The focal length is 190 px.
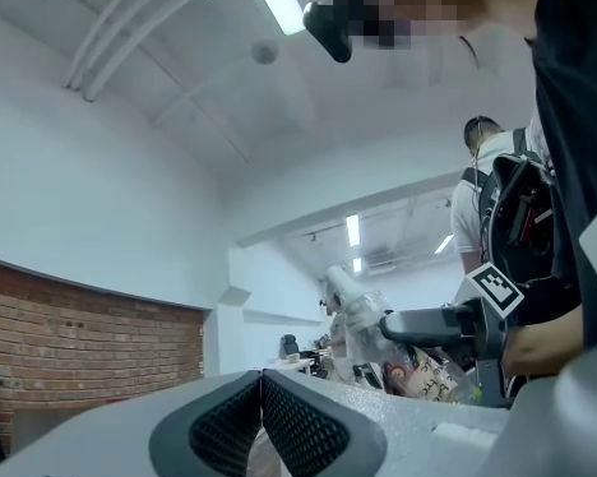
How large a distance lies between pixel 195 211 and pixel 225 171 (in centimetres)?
85.9

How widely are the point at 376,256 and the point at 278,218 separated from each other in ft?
18.476

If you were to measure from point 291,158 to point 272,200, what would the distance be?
1.916ft

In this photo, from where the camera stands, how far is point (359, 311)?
20.6 cm

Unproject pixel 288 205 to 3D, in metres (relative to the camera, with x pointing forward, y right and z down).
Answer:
(1.986, -0.093, -0.333)

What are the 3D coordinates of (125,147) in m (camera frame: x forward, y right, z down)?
(1.190, -1.382, -0.841)

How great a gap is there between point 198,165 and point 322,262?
14.756 ft

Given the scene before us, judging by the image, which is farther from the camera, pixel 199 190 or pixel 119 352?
pixel 199 190

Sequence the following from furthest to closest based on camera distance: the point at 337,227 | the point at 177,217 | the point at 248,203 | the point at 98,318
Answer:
the point at 337,227 → the point at 248,203 → the point at 177,217 → the point at 98,318

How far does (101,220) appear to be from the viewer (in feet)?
2.870

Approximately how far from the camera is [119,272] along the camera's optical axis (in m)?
0.900

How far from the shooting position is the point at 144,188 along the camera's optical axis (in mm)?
1303

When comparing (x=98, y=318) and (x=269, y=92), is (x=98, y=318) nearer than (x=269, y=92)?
Yes

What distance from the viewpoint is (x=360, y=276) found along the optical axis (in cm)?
680.7

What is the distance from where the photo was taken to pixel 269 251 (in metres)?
3.613

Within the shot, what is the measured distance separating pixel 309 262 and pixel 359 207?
12.791ft

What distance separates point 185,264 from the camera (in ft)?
4.929

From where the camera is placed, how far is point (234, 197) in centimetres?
230.1

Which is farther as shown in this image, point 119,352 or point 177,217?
point 177,217

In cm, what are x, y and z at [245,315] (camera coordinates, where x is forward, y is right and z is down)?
(237.4, -69.6, 103.3)

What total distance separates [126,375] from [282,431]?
4.937ft

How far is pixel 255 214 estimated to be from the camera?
207.3 cm

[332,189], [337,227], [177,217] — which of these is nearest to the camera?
[177,217]
